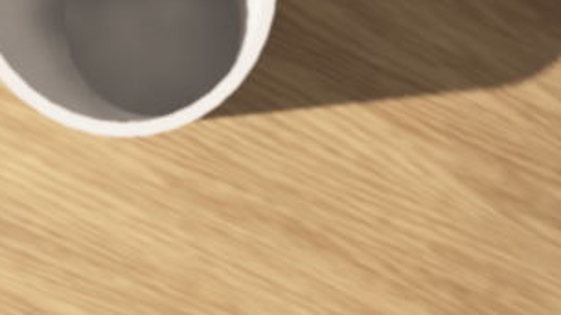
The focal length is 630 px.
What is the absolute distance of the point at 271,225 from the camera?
24.6 cm

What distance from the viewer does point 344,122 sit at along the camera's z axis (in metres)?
0.246

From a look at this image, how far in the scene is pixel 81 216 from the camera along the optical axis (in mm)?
237

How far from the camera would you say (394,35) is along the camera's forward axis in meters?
0.246

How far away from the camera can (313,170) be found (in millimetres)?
246
